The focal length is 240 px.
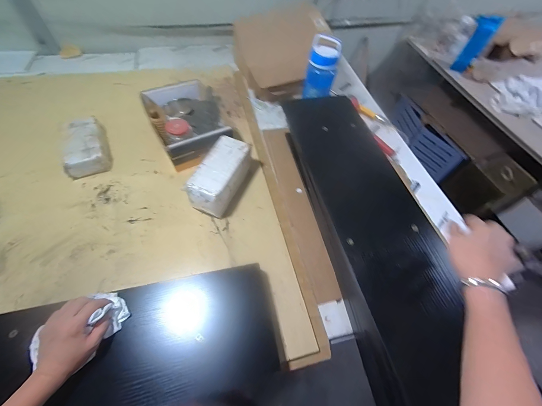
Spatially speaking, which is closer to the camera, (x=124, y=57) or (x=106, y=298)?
(x=106, y=298)

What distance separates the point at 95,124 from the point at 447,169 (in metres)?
1.764

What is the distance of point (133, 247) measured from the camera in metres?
0.640

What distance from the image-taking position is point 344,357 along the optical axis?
124.8 cm

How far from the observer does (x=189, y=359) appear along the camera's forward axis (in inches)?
18.96

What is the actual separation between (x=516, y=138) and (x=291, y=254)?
1204 mm

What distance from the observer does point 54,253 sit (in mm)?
625

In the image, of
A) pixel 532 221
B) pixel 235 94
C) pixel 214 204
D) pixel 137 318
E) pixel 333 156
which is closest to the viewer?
pixel 137 318

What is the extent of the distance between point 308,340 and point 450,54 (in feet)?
5.830

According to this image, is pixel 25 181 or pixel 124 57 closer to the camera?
pixel 25 181

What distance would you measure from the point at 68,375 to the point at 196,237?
1.149 feet

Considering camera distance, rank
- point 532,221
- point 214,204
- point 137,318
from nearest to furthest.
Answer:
1. point 137,318
2. point 214,204
3. point 532,221

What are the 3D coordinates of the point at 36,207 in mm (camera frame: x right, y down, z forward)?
(-688, 13, 710)

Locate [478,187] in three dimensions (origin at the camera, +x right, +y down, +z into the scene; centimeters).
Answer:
(116.4, -8.7, 136.2)

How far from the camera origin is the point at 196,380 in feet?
1.522

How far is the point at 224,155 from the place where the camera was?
0.681 meters

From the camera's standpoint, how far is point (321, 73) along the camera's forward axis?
823 millimetres

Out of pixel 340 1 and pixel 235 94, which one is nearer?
pixel 235 94

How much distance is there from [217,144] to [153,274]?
0.393m

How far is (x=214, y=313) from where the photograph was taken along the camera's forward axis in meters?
0.528

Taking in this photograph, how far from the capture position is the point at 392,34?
59.80 inches

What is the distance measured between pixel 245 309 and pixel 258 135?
63.9 centimetres

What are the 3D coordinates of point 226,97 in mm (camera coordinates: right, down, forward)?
(-182, -433, 990)
